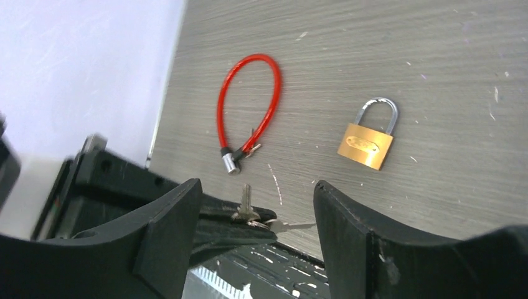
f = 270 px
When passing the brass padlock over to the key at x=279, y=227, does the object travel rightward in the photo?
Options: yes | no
no
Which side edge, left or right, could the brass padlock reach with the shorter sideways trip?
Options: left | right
right
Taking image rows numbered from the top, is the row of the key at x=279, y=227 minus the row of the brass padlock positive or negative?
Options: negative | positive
positive
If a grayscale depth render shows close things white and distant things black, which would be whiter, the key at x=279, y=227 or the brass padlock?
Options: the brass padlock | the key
the key
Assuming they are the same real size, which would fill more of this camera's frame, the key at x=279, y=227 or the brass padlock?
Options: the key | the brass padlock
the key
